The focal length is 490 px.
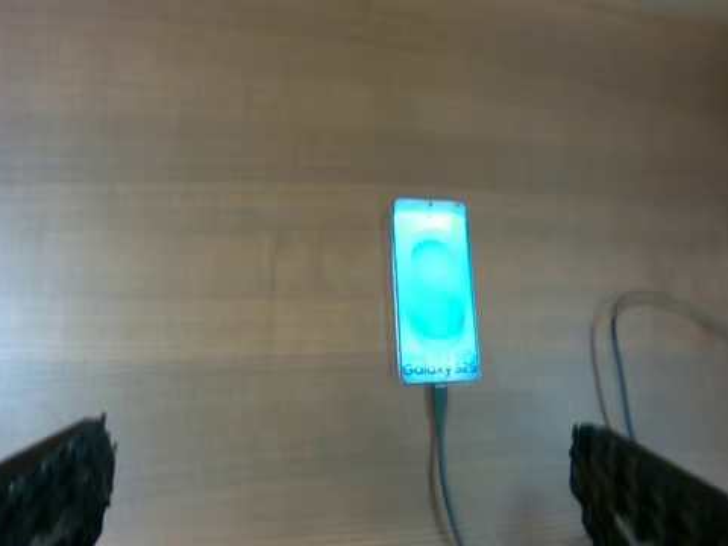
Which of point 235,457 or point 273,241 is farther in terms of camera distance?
point 273,241

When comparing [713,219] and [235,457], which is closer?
[235,457]

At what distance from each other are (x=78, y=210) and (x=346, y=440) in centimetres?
26.2

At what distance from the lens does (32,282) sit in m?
0.334

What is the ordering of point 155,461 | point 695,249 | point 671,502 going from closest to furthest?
point 671,502
point 155,461
point 695,249

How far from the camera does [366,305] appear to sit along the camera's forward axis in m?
0.399

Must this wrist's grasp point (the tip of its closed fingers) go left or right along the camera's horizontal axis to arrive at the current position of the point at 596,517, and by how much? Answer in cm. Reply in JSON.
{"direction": "right", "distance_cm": 4.6}

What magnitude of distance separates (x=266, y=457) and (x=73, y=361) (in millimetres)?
149

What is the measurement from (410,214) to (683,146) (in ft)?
1.130

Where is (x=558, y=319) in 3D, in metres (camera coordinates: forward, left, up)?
(0.448, -0.176, -0.042)

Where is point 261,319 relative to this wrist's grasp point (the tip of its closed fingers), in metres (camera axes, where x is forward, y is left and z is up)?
(0.278, 0.075, -0.001)

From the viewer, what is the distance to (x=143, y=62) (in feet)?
1.281

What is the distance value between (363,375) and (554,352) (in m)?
0.178

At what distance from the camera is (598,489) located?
0.296 feet

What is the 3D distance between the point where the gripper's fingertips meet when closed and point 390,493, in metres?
0.309

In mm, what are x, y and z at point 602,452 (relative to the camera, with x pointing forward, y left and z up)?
(90, -43, -33)

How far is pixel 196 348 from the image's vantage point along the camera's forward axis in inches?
13.99

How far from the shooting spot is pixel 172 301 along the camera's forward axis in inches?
14.07

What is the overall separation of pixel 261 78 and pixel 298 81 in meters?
0.031

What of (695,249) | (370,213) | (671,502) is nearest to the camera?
(671,502)

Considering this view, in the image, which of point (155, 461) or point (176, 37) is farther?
point (176, 37)

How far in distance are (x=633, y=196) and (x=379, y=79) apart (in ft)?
0.928

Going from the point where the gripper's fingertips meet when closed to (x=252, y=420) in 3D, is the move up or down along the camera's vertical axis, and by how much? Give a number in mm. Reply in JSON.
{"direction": "down", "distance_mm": 74}

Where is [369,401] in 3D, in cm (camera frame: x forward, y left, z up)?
(38.3, -0.4, -10.0)

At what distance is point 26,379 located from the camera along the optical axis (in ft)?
1.051

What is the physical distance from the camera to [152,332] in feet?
1.145

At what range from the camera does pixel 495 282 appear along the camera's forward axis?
43.7 cm
